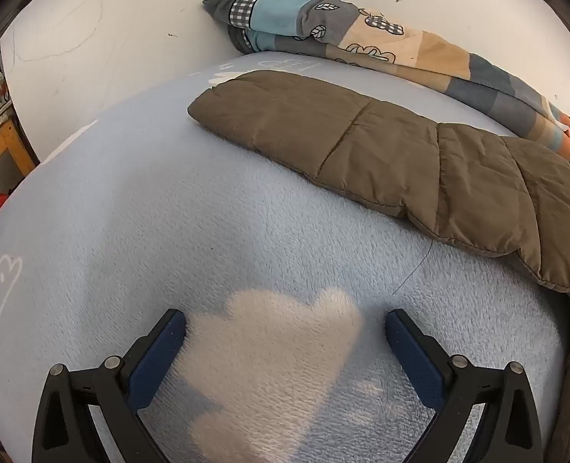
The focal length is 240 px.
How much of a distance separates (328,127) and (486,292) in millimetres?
150

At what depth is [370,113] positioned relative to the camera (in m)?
0.171

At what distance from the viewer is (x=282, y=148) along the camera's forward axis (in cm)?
15.0

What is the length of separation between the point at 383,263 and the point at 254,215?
0.240ft

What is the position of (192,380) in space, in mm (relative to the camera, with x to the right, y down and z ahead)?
(-38, 60, 76)

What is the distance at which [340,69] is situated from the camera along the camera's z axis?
0.382m

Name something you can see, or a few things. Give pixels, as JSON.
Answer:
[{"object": "patchwork quilt", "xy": [326, 29]}]

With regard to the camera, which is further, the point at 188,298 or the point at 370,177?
the point at 370,177

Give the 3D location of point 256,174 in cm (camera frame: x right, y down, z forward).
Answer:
(-1.9, -3.8, 15.3)

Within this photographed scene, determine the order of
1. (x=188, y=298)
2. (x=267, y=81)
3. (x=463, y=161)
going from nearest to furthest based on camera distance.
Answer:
(x=188, y=298) < (x=463, y=161) < (x=267, y=81)

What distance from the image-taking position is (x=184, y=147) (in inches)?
7.18

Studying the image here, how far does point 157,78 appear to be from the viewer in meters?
0.400

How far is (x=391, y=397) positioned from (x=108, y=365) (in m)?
0.107

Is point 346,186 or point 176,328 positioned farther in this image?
point 346,186

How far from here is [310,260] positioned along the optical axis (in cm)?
11.2

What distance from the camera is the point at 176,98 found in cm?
28.2

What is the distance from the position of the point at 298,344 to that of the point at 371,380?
0.112ft

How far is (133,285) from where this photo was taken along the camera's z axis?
0.338 ft
